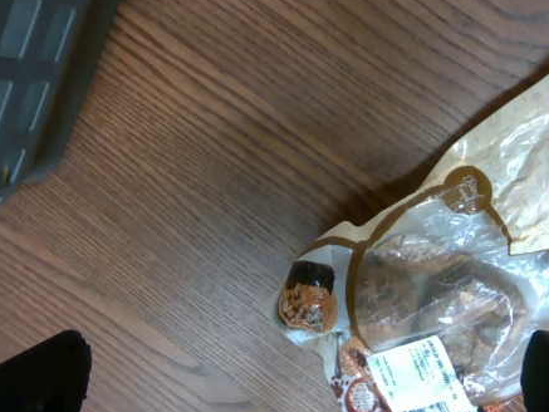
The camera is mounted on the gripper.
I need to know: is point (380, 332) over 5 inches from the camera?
yes

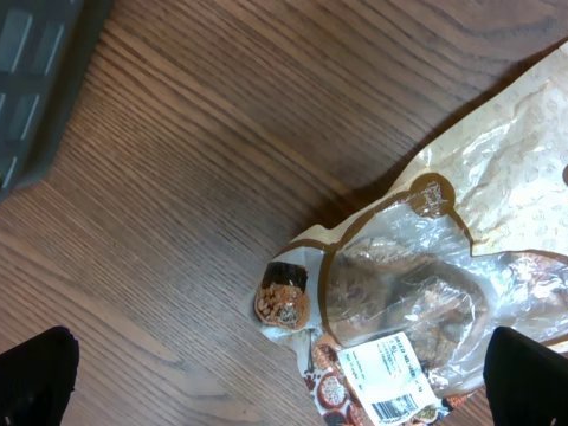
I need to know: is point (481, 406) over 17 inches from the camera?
no

